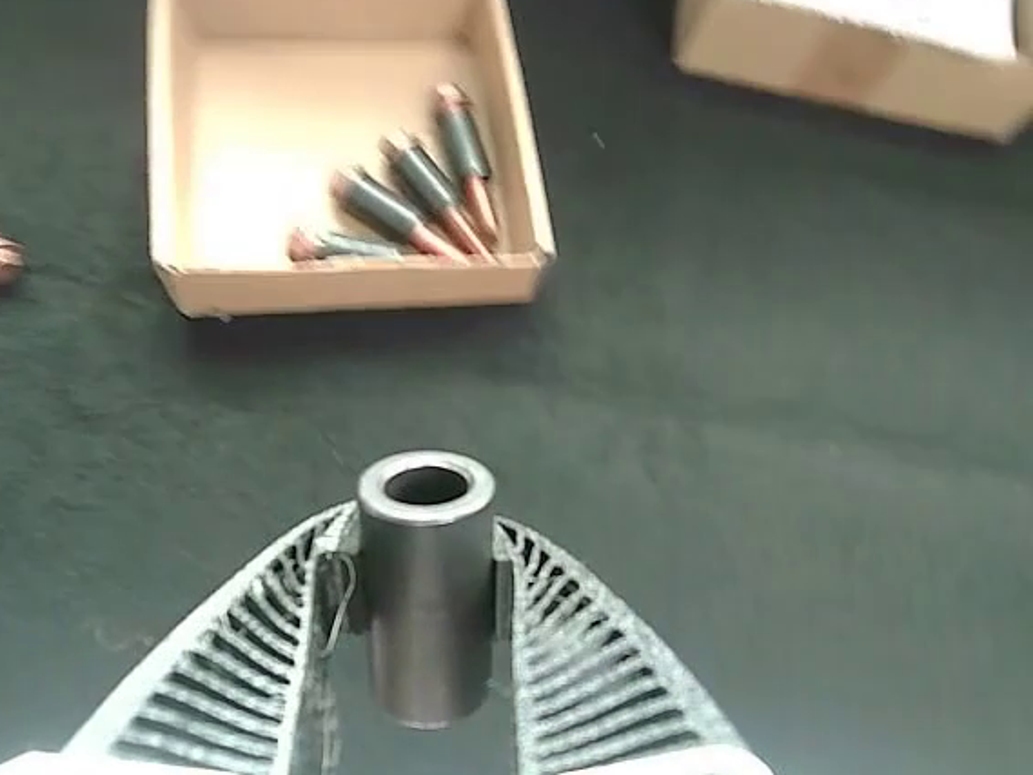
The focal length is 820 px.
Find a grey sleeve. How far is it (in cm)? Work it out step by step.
Location: (422, 623)
Edges: (424, 451), (424, 728)
Size in pixels = 728 - 451 = 277 px
True size ≈ 4.3 cm
Distance = focal length * true size / size in pixels = 820 * 4.3 / 277 = 12.7 cm
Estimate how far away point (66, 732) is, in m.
0.30
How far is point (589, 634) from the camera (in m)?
0.10
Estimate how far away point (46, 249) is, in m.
0.38
